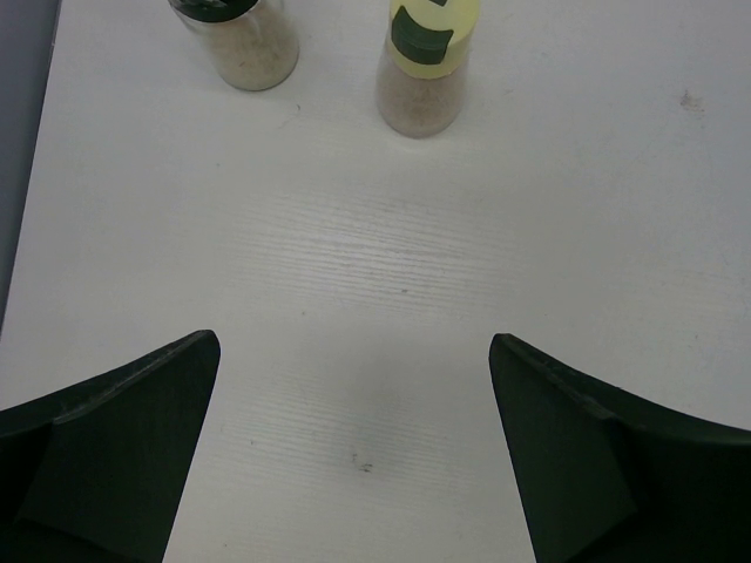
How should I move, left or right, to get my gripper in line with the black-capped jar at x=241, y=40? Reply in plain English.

Left, as far as I can tell.

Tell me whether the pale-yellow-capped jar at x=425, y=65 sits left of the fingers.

nope

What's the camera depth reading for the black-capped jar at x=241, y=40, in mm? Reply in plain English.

It's 276 millimetres away.

